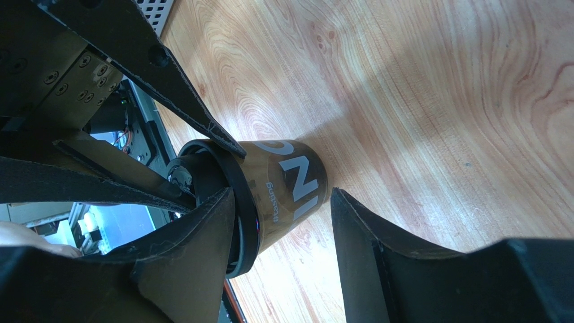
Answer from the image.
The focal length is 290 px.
Input: How much distance separates the camera from the takeout coffee @ (296, 181), in cm? Return JSON.
Output: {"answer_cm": 19.2}
Input: How much distance separates the camera from the spot at pixel (293, 289), in cm? Return JSON.
Output: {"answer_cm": 28.9}
Input: How much distance separates the camera from the lid @ (247, 209), in cm? Return JSON.
Output: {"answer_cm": 14.9}
Input: How much distance separates the camera from the spot at pixel (393, 241), in cm? Return JSON.
Output: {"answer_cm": 7.9}
Input: How much distance separates the camera from the spot at pixel (210, 181), in cm? Return JSON.
Output: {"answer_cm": 15.4}
